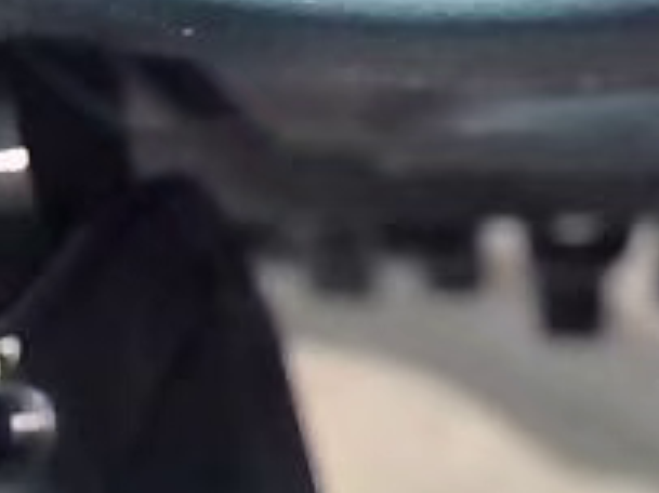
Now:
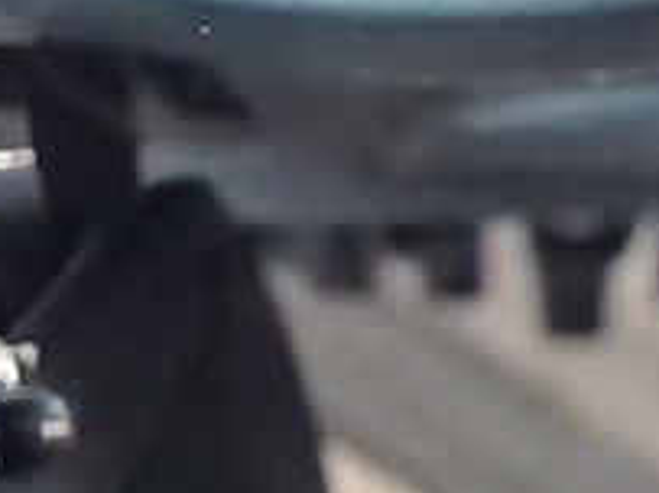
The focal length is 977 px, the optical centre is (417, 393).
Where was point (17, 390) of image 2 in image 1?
moved
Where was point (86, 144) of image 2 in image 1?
on the gripper
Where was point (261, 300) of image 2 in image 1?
on the gripper
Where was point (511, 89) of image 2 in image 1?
on the gripper
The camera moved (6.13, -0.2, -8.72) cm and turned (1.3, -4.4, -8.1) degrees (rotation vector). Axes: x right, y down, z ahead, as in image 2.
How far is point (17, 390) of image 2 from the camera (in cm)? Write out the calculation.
Match in image 1: it moved, so can't triangulate
Depth ≈ 5.2 cm
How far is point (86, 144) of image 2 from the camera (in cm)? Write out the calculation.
Match in image 1: it moves with the camera, so can't triangulate
Depth ≈ 6.0 cm
